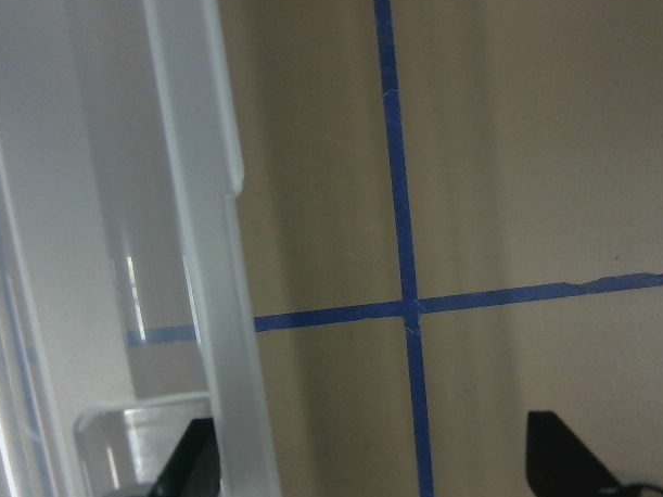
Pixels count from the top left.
the spot at pixel 510,137 range from camera (meters): 0.31
the spot at pixel 292,219 camera depth (meters): 0.31
3D dist the spot at pixel 134,53 to the spot at pixel 292,219 (meters): 0.14
the spot at pixel 510,137 → the spot at pixel 509,416 length (meters): 0.18
the spot at pixel 281,181 depth from viewpoint (meters): 0.31
viewer distance to the spot at pixel 134,53 (meters): 0.30
camera-to-spot at pixel 509,416 distance (meters): 0.33
